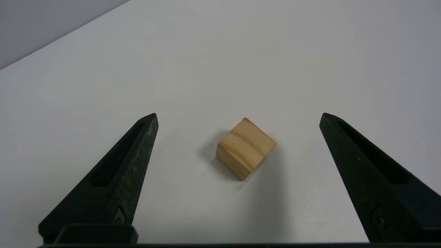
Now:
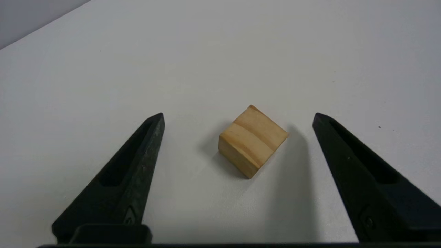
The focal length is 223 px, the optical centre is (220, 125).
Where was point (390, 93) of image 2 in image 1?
[365, 109]
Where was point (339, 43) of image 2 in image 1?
[322, 64]
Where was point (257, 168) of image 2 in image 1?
[249, 171]
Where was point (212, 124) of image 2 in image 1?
[210, 132]
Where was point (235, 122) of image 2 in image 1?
[231, 132]
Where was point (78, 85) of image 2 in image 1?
[89, 94]
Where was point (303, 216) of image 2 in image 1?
[287, 215]
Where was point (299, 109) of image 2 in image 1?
[286, 121]
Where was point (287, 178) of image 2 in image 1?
[275, 181]
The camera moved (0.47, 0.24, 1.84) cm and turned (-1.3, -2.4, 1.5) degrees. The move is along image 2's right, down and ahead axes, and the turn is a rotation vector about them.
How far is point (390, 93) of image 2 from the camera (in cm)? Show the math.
In image 1: (365, 109)
Lens distortion: small
With the camera's turn undone = (365, 109) rotated by (1.3, 2.4, -1.5) degrees = (378, 99)
Shift in x = 378 - 390 = -12 px
Pixels from centre = 378 - 220 = 158 px
Depth = (focal length * move right - pixels from centre * move ahead) / shift = (223 * 0.47 - 158 * 1.84) / (-12) = (104.81 - 290.72) / (-12) = -185.91 / (-12) = 15.5 cm
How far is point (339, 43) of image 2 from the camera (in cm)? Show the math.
In image 1: (322, 64)
Lens distortion: small
With the camera's turn undone = (322, 64) rotated by (1.3, 2.4, -1.5) degrees = (332, 54)
Shift in y = 54 - 43 = 11 px
Pixels from centre = 54 - 125 = -71 px
Depth = (focal length * move down - pixels from centre * move ahead) / shift = (223 * 0.24 - (-71) * 1.84) / 11 = (53.52 - (-130.64)) / 11 = 184.16 / 11 = 16.7 cm
